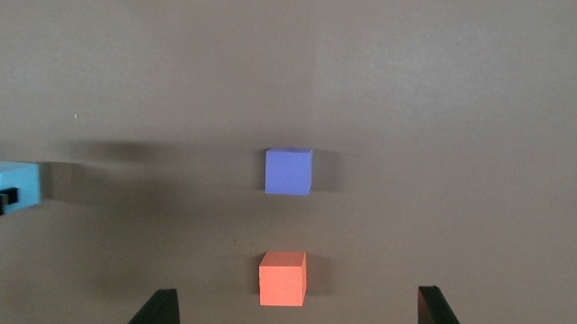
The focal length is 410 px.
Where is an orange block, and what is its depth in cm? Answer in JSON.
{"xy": [282, 278], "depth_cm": 58.2}
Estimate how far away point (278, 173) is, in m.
0.56
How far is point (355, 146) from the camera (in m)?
0.61
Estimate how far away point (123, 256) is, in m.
0.65
